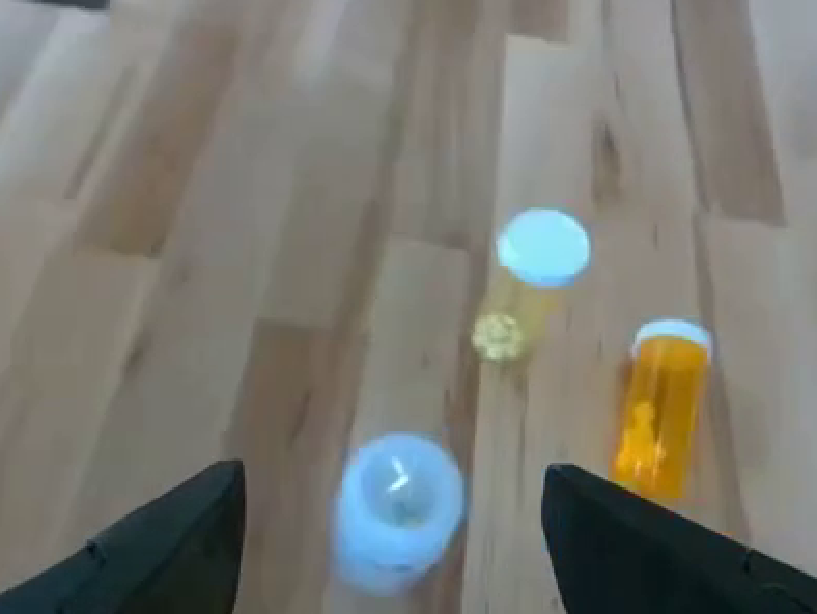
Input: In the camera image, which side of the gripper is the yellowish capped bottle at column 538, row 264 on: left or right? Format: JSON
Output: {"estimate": "right"}
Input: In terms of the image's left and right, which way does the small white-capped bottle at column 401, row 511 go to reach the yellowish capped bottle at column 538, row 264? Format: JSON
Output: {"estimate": "right"}
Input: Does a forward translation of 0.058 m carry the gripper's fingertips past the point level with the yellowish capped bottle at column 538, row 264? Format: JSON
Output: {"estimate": false}
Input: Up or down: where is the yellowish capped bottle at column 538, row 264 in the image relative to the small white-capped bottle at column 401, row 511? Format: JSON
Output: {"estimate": "up"}
